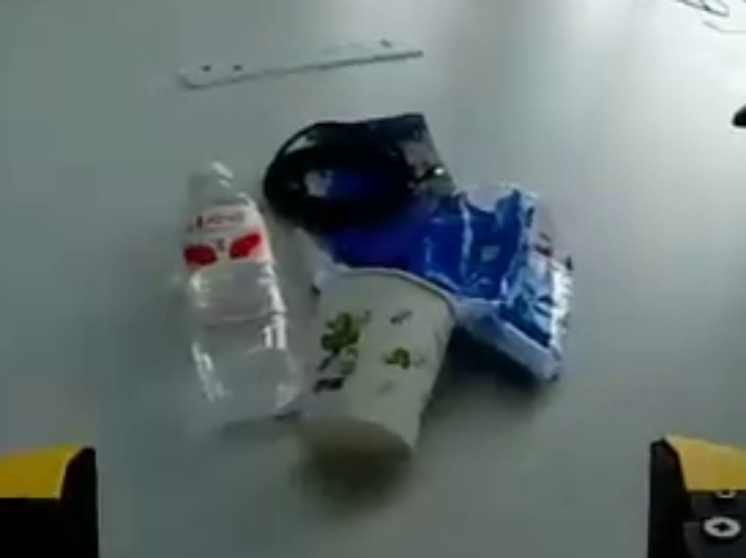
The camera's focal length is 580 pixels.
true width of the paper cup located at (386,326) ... 5.8 centimeters.
